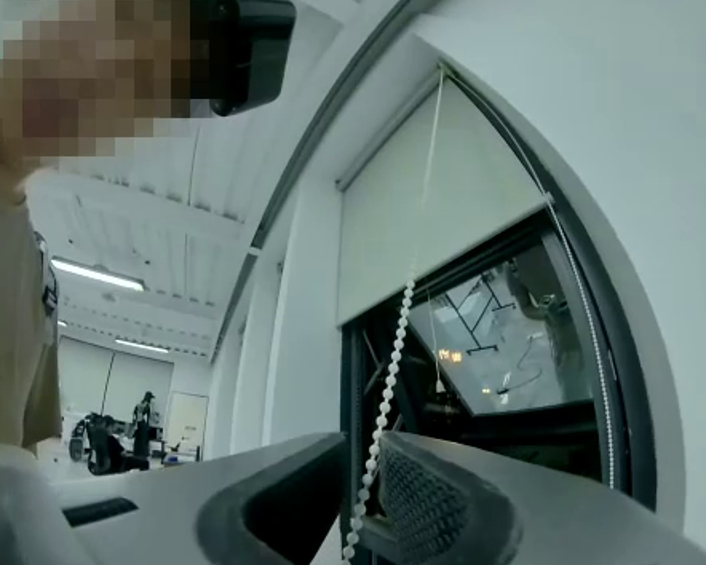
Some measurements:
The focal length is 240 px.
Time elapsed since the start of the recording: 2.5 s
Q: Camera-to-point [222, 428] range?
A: About 2.42 m
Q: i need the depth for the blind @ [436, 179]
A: About 0.69 m
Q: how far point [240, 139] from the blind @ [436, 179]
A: About 1.31 m
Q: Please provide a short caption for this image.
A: Gripper at a blind's bead chain
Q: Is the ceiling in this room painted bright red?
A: No, the ceiling is white.
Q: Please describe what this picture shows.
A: A gripper's two jaws are positioned around a white bead chain in front of a dark-framed window with a partly lowered pale blind, while a person stands close by on the left and an office-like room extends behind.
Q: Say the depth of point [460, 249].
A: About 0.54 m
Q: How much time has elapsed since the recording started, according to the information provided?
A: The elapsed time is 2.5 seconds.
